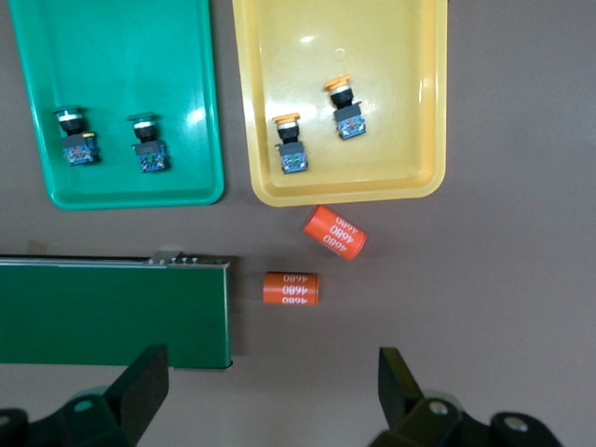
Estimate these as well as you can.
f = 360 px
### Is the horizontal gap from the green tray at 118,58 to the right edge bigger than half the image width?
yes

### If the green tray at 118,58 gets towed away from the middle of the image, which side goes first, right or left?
left

